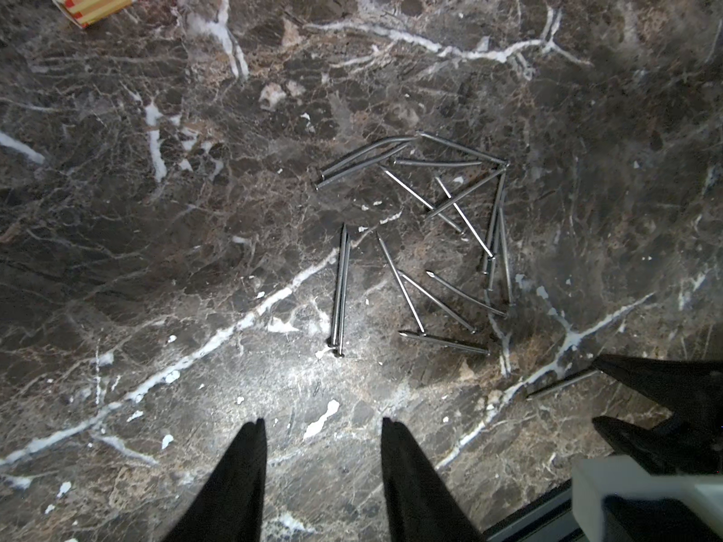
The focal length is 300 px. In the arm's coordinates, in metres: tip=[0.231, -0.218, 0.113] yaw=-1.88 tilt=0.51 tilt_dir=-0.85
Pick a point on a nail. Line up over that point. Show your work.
Nail: pixel (388, 258)
Spot straight below the gripper: (281, 343)
Gap right in the image ≈ 0.071 m
Gap up in the image ≈ 0.049 m
Image right, in the arm's axes = (cos(yaw), sin(yaw)) = (cos(-1.88), sin(-1.88)) = (-0.304, -0.953)
Image up, in the arm's axes = (-sin(yaw), cos(yaw)) = (0.953, -0.304)
Move = gap right * image right + gap up * image up = 0.071 * (-0.304, -0.953) + 0.049 * (0.953, -0.304) = (0.025, -0.083) m
Goal = tip + move = (0.231, -0.218) + (0.025, -0.083) = (0.256, -0.301) m
Distance to move = sqrt(0.025^2 + (-0.083)^2) = 0.087 m
Already lined up (within 0.02 m)? 0.087 >= 0.02, so no
